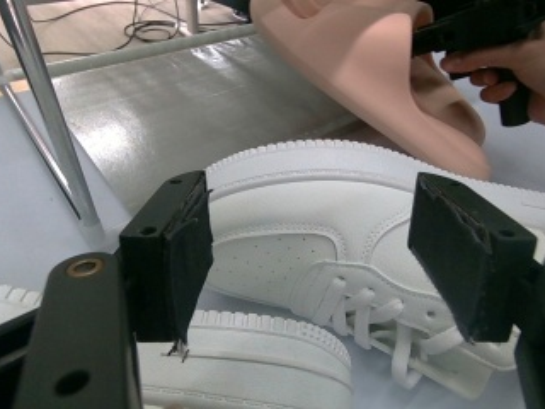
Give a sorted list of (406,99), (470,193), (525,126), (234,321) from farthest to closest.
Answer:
(525,126), (406,99), (234,321), (470,193)

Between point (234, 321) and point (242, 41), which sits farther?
point (242, 41)

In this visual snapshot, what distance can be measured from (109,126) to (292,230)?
254 mm

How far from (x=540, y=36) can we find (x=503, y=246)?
0.293m

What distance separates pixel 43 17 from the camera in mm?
2041

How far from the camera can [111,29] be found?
2.038 metres

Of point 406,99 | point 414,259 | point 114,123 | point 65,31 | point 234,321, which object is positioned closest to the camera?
point 234,321

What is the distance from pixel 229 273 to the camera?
20.6 cm

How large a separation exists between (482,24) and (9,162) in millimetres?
399

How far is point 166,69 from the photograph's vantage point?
17.50 inches

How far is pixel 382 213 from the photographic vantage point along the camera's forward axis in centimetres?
18.7

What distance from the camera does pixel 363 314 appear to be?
195 mm

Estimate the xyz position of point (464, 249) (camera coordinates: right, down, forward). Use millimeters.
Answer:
(45, 11, 85)

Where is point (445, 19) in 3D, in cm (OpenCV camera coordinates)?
(14.2, -15.2, 29.5)

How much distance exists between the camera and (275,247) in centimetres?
19.1

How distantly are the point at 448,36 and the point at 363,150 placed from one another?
0.579 feet

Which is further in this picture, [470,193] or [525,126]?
[525,126]

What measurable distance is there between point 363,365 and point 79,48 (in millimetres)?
2122

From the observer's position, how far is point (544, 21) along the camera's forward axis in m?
0.279

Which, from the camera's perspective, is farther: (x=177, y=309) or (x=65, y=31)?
(x=65, y=31)

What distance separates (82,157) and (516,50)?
367 millimetres

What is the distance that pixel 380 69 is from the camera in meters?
0.271

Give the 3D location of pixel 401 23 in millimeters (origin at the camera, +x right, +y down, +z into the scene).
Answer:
(94, -133, 265)
